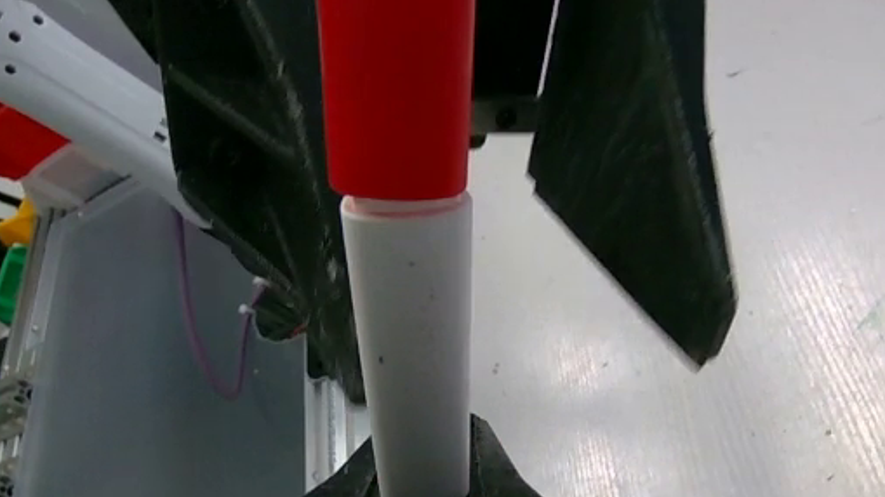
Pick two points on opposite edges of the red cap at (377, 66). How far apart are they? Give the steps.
True size ≈ 1.5 cm
Opposite edges: (322, 66), (472, 66)
Apparent size = 472 - 322 = 150 px
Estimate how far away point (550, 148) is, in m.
0.15
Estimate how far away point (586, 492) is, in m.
0.44
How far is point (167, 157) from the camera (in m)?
0.44
